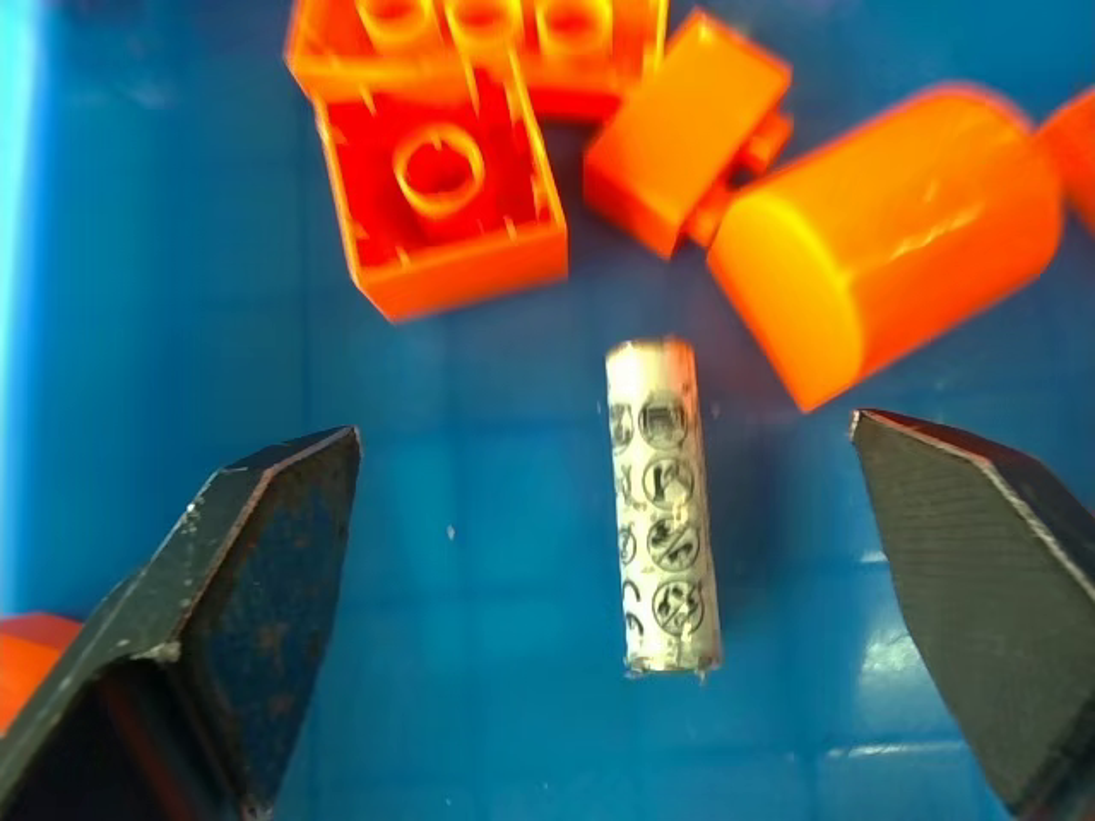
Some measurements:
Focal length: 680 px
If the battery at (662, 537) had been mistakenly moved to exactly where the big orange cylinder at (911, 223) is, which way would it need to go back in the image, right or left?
Left
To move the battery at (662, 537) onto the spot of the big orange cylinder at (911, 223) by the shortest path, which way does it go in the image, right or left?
Right
